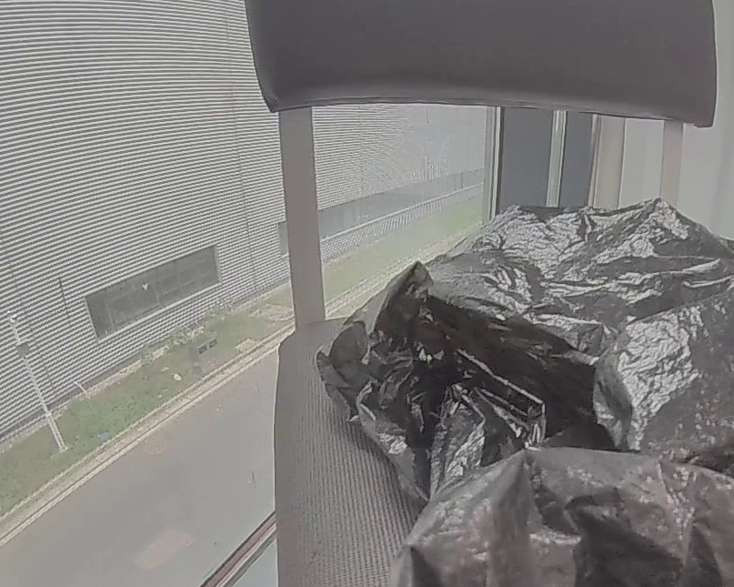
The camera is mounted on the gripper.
the spot at pixel (521, 151) depth - 1.345 metres.
the spot at pixel (198, 360) depth - 0.502 metres.
the spot at pixel (21, 255) depth - 0.323 metres.
the spot at pixel (596, 81) depth - 0.348 metres.
the spot at pixel (352, 436) depth - 0.213 metres.
the spot at pixel (112, 466) depth - 0.404 metres.
the spot at pixel (150, 110) z-depth - 0.415 metres.
Euclidean distance the spot at pixel (150, 110) to the spot at pixel (112, 466) - 0.337 metres.
